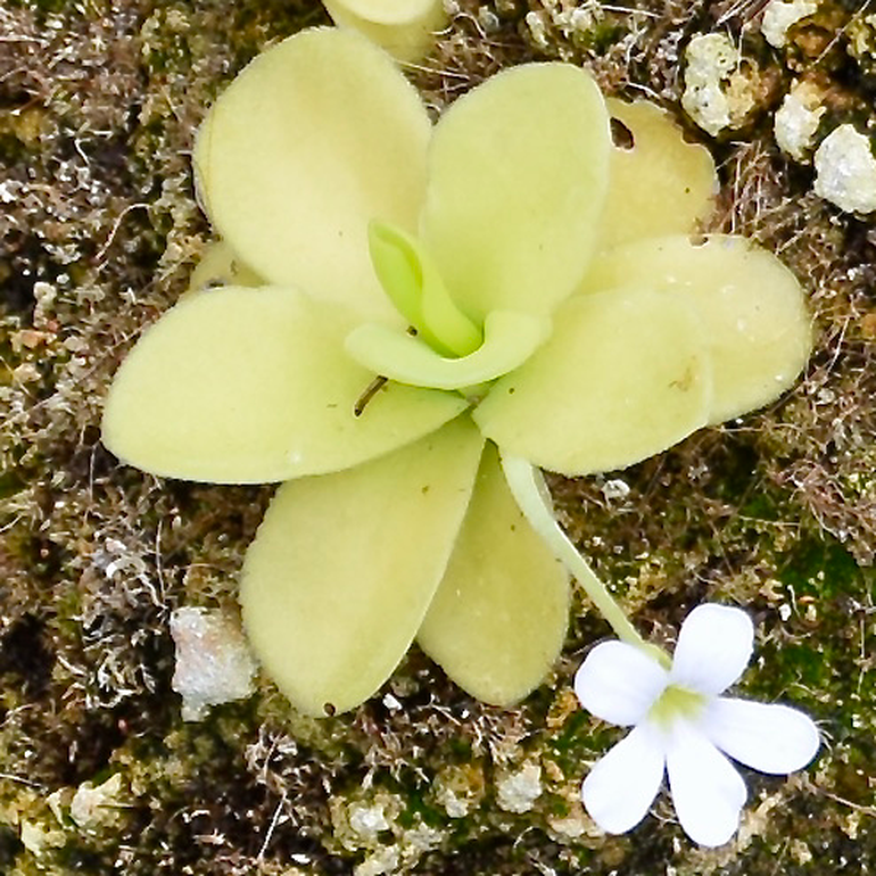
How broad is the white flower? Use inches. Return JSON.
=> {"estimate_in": 0.7}
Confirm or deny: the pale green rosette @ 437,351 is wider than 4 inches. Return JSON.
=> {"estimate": false}
